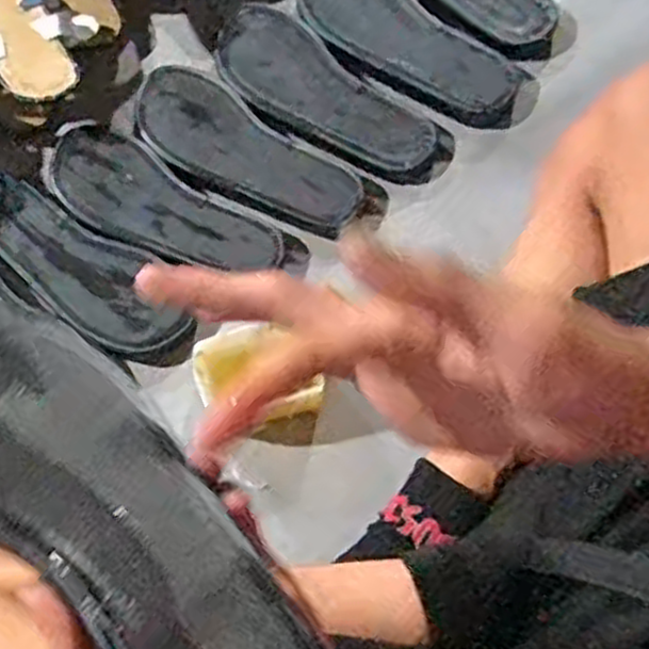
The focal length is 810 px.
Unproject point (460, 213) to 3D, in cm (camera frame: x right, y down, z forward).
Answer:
(11.6, -9.7, 74.8)

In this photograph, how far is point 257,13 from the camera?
0.760 meters

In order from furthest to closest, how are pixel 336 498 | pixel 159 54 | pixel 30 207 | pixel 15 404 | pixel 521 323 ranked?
pixel 159 54, pixel 30 207, pixel 336 498, pixel 15 404, pixel 521 323

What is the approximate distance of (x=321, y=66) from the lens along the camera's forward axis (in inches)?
29.42

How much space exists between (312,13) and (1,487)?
1.924ft

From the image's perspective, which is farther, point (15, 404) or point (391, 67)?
point (391, 67)

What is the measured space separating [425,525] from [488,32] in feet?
1.448

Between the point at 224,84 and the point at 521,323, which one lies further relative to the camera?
the point at 224,84

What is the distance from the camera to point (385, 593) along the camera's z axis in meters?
0.528

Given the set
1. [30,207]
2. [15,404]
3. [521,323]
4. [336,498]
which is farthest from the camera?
[30,207]

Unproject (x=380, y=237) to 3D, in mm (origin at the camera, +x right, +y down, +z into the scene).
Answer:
(46, -77, 737)

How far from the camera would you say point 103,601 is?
0.283 metres

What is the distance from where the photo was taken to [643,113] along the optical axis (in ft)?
1.848

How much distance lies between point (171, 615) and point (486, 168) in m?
0.565

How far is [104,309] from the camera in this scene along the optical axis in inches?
26.89

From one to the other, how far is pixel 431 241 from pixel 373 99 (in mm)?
137

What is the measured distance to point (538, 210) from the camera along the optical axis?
62.6 centimetres

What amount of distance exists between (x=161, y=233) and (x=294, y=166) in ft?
0.447

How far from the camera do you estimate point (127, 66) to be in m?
0.768

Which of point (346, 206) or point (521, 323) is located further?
point (346, 206)

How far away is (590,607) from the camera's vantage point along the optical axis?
47.0 centimetres

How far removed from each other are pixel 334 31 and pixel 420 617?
509 mm

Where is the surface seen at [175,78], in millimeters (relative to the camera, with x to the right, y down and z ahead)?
(-140, -229, 749)
